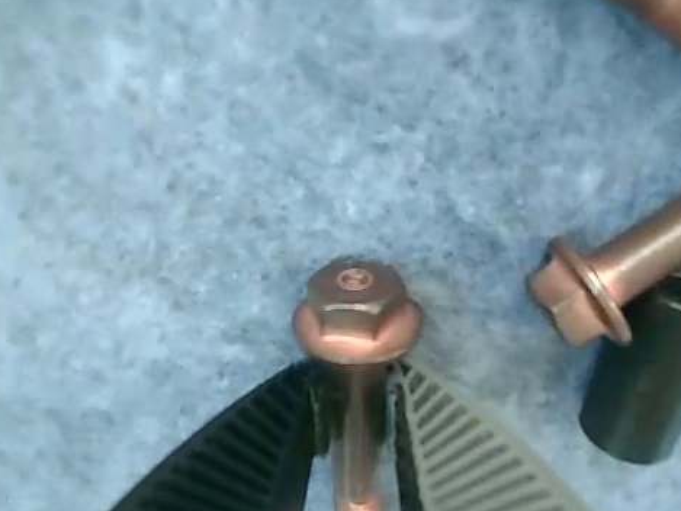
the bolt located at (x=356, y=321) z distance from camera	0.10 meters
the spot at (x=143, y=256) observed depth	0.10 meters
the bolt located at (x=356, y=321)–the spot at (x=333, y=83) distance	0.03 meters
